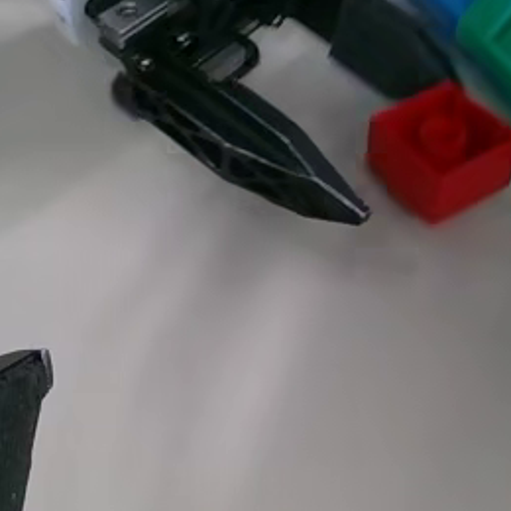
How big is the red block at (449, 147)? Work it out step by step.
Real size ≈ 3.7 cm
Endpoints: (384, 180), (500, 122)
Size in pixels = √((500 - 384)² + (180 - 122)²) = 130 px
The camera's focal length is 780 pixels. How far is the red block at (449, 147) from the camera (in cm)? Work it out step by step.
Distance = focal length × real size / size in pixels = 780 × 3.7 / 130 = 22.2 cm
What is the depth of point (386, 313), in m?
0.22
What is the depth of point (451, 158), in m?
0.22
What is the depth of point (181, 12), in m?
0.21
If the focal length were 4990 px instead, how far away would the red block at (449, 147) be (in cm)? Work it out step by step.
Distance = focal length × real size / size in pixels = 4990 × 3.7 / 130 = 142.0 cm
